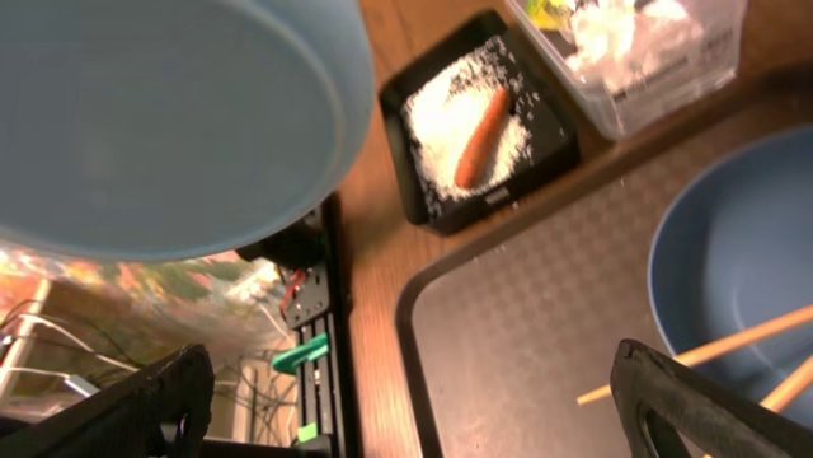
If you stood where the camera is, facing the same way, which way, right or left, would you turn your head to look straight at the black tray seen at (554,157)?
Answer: right
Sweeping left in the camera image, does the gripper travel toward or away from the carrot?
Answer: away from
